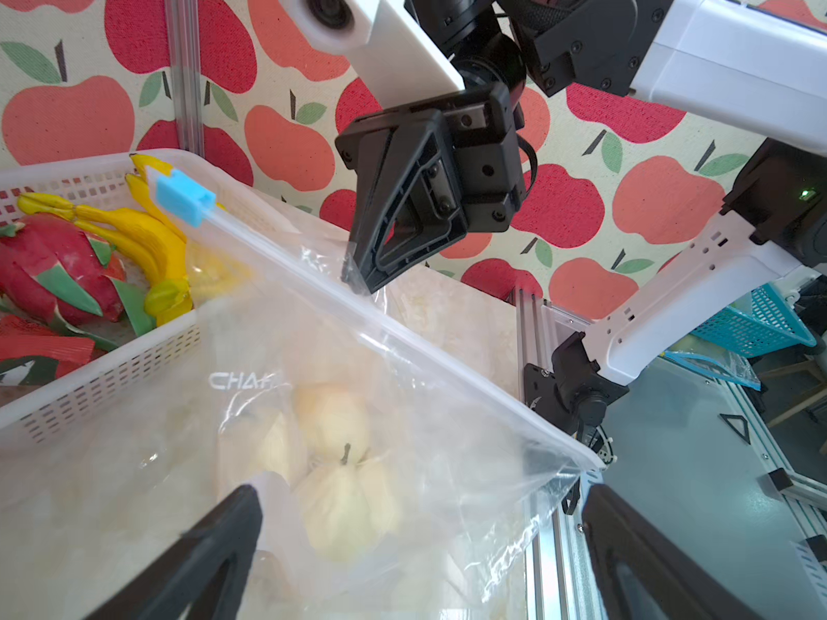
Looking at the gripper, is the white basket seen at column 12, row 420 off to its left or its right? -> I'd say left.
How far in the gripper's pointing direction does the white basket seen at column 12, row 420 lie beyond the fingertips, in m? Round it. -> Around 0.11 metres to go.
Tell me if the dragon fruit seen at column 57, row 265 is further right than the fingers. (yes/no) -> no
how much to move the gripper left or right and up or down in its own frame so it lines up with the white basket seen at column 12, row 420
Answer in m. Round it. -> It's 0.27 metres left and 0.08 metres down.
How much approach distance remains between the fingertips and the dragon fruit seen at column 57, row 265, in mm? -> Approx. 244 millimetres.
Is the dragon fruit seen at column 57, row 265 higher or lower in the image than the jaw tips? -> The dragon fruit seen at column 57, row 265 is higher in the image.
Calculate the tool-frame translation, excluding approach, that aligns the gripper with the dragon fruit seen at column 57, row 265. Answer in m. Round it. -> Move 0.35 metres left and 0.03 metres down.
